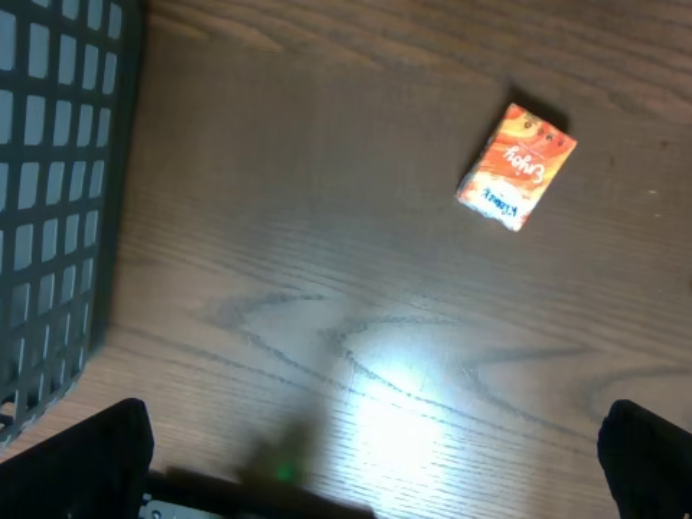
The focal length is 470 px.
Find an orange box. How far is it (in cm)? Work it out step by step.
Location: (529, 149)
Edge pixels: (487, 215), (545, 121)
Apparent size = √((545 - 487)² + (215 - 121)²) = 110 px
Real size ≈ 7.2 cm
Depth = focal length · real size / apparent size = 470 · 7.2 / 110 = 30.8 cm
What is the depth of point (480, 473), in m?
0.40
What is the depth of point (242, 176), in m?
0.37
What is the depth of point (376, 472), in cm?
41.0
